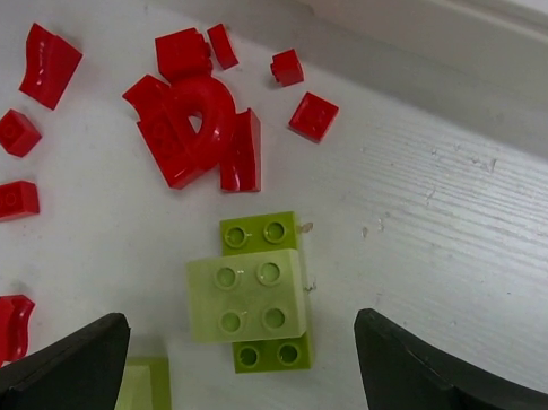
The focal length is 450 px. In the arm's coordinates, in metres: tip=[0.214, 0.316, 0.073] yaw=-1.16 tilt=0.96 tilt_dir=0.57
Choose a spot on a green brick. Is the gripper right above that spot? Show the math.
Green brick: pixel (245, 296)
Going straight down, the gripper lands at: (248, 318)
Error right in the image ≈ -0.001 m
Error up in the image ≈ 0.008 m
Image right, in the arm's axes = (cos(yaw), sin(yaw)) = (cos(-1.16), sin(-1.16)) = (0.399, -0.917)
Image up, in the arm's axes = (-sin(yaw), cos(yaw)) = (0.917, 0.399)
Move = error right × image right + error up × image up = -0.001 × (0.399, -0.917) + 0.008 × (0.917, 0.399) = (0.007, 0.004) m
New position = tip + move = (0.214, 0.316) + (0.007, 0.004) = (0.221, 0.320) m
Distance to move = √(0.007² + 0.004²) = 0.008 m
Lined up (within 0.02 m)? 0.008 < 0.02, so yes
